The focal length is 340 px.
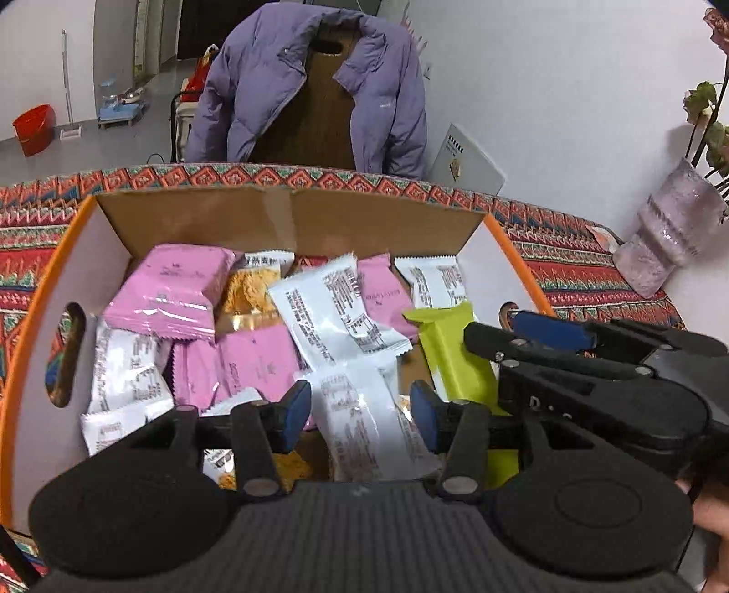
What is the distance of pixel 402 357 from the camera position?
9.51 inches

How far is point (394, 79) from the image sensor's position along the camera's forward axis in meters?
0.772

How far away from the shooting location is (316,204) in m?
0.241

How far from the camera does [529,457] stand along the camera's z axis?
0.068 m

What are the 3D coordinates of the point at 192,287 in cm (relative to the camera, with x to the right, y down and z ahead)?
(-10.1, -1.0, 18.6)

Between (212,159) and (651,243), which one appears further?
(212,159)

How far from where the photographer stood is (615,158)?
56.4 cm

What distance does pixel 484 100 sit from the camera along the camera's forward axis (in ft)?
3.259

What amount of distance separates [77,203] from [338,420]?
1.116 ft

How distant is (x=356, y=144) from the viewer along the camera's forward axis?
844 millimetres

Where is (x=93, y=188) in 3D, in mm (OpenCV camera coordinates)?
(-292, -126, 269)

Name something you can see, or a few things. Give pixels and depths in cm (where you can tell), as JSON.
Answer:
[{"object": "purple jacket", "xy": [262, 76], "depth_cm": 71.4}, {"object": "orange-edged cardboard box", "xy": [291, 214], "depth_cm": 24.2}, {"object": "clear plastic vase", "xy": [670, 232]}, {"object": "white board", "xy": [469, 159], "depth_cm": 109.1}, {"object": "lime-green snack bar", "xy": [449, 356], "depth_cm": 21.3}, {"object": "white packet", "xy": [364, 419], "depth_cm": 17.2}]

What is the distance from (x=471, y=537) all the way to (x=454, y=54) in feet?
5.149

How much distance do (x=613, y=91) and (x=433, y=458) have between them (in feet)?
2.884

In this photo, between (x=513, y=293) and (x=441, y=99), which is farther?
(x=441, y=99)

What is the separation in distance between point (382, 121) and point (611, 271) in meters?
0.685

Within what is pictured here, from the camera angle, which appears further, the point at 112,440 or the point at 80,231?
the point at 80,231

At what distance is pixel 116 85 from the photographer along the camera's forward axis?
170.0cm
